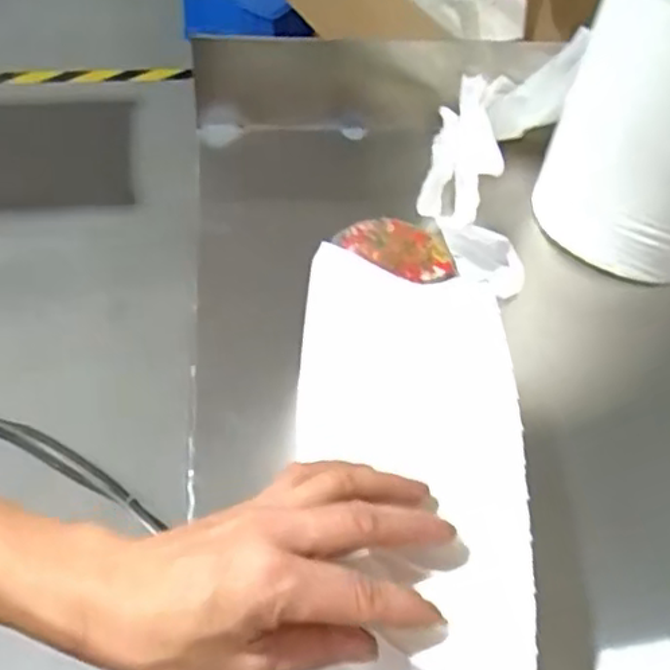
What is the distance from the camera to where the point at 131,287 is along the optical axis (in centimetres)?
172.2

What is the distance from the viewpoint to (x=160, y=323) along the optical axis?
5.680 ft

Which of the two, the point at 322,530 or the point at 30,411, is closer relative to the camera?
the point at 322,530

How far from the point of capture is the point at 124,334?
1740 millimetres

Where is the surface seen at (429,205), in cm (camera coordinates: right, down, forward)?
(8.1, -11.2, 65.1)

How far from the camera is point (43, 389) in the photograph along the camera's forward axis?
175.0 cm

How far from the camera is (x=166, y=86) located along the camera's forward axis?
2202 mm

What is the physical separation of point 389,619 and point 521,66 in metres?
0.573

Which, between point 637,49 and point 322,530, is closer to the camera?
point 322,530

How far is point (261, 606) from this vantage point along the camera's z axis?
0.299m

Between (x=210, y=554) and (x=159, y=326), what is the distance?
1464 mm

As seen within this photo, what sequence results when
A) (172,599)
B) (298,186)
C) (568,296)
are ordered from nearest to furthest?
(172,599) → (568,296) → (298,186)

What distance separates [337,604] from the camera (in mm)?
309

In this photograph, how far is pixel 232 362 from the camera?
40.92 inches

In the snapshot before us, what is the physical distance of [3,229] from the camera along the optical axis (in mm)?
1723

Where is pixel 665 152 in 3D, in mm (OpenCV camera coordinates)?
(240, -132, 542)

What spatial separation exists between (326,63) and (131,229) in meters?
1.054

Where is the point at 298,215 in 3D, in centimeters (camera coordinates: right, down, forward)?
(-4.2, -13.6, 86.4)

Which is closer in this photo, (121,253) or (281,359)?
(281,359)

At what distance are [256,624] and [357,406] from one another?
0.693ft

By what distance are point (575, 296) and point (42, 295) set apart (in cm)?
137.7

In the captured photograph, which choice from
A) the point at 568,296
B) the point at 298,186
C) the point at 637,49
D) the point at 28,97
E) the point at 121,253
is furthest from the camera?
the point at 28,97

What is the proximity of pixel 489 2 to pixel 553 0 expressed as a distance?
57.9 centimetres
